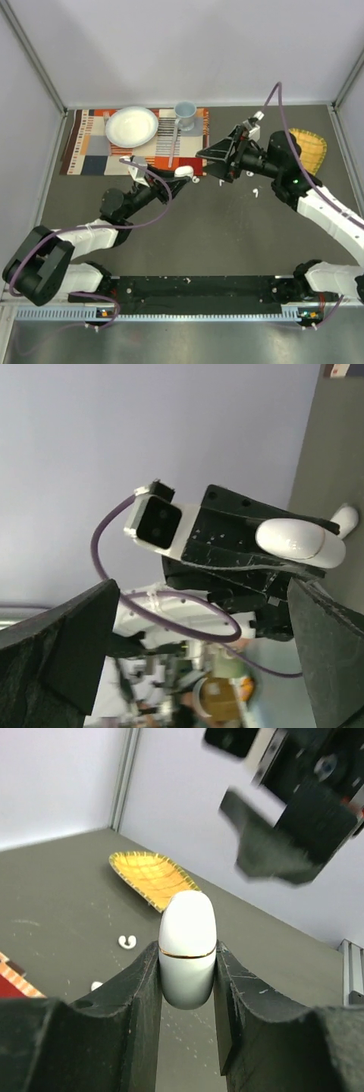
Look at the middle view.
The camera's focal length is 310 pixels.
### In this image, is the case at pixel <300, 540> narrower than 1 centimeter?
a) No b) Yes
a

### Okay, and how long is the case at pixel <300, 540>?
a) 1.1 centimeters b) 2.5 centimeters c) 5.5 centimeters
c

